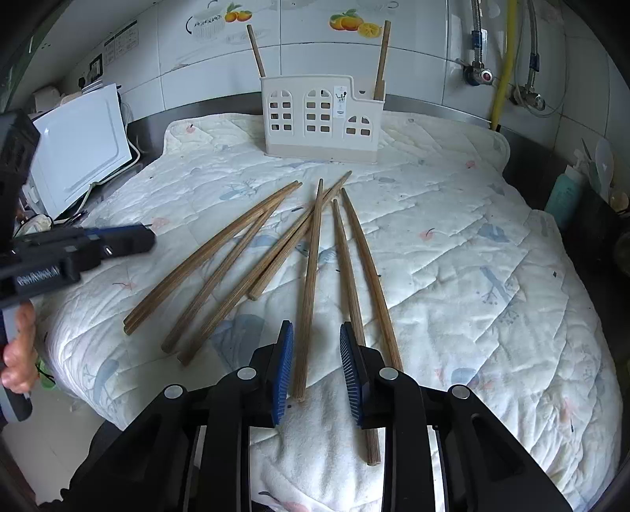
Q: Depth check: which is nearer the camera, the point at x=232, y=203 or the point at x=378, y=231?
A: the point at x=378, y=231
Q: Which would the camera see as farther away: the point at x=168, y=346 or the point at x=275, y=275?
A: the point at x=275, y=275
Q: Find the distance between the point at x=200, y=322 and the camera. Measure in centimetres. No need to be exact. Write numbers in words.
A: fifteen centimetres
